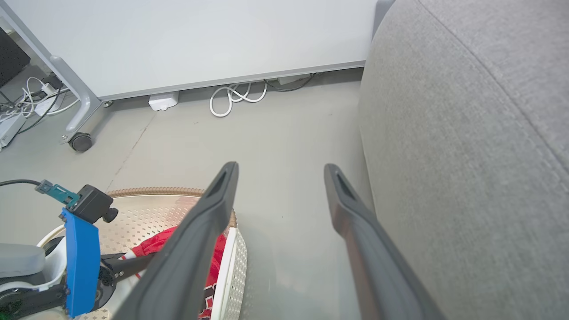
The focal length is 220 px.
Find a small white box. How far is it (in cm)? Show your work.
Location: (163, 100)
Edges: (149, 103), (177, 100)
Apparent size = √((177 - 149)² + (103 - 100)²) = 28 px
Physical size ≈ 9.8 cm
Depth = focal length × physical size / apparent size = 220 × 9.8 / 28 = 77.0 cm
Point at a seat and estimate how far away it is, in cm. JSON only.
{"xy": [467, 155], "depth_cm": 13.6}
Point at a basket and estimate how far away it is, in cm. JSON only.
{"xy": [155, 190], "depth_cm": 35.0}
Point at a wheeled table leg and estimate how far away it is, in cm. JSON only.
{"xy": [82, 142], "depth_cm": 68.1}
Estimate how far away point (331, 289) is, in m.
0.366
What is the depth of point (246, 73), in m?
0.669
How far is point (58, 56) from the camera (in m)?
0.622
